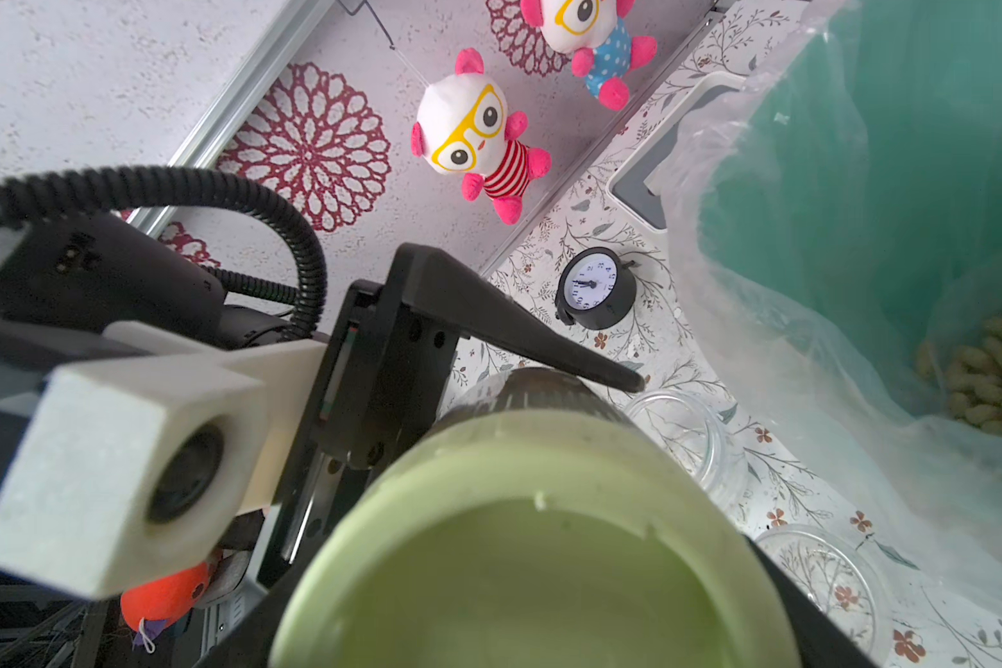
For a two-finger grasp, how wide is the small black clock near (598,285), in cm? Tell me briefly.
About 9.5 centimetres, judging by the image.
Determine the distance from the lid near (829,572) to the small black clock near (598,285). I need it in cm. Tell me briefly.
About 31.5 centimetres apart.
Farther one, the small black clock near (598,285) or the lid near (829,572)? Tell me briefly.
The small black clock.
